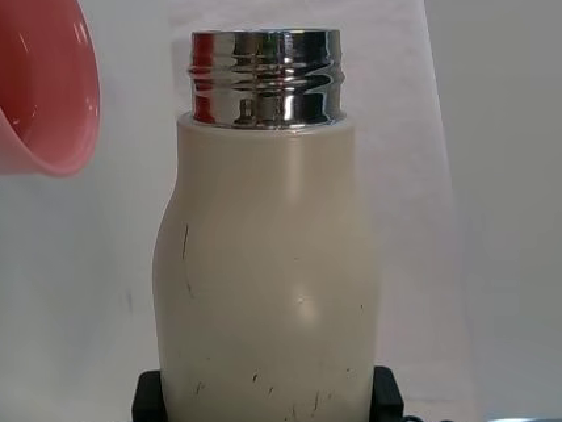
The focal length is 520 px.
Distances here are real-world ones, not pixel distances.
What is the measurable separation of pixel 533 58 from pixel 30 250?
726mm

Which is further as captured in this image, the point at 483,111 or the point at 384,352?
the point at 483,111

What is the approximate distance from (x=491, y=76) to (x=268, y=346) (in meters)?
0.734

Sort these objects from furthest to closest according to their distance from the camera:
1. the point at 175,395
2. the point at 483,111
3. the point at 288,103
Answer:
the point at 483,111 > the point at 175,395 > the point at 288,103

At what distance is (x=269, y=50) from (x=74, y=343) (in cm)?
24.4

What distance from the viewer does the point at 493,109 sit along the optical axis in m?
0.761

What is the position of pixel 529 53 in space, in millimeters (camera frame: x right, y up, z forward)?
(348, 221, 749)

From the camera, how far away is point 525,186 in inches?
30.15

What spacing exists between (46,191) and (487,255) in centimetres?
66.0

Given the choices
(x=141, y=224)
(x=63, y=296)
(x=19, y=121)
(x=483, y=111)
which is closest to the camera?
(x=19, y=121)

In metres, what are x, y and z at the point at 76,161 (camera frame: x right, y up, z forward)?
(-0.063, 0.015, 0.155)

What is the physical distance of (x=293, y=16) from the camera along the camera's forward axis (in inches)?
25.39

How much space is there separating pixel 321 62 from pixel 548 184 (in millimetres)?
742

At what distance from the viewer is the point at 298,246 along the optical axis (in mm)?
123

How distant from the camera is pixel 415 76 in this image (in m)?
0.626

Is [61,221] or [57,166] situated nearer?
[57,166]

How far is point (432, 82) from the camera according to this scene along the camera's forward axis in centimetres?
62.6

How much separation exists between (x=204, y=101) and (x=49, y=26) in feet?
0.242

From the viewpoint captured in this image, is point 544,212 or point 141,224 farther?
point 544,212

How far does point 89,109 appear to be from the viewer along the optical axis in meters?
0.169

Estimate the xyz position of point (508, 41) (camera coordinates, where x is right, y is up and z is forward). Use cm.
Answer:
(31.9, 23.8, 74.9)

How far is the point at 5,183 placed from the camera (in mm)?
247

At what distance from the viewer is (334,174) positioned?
12.5cm
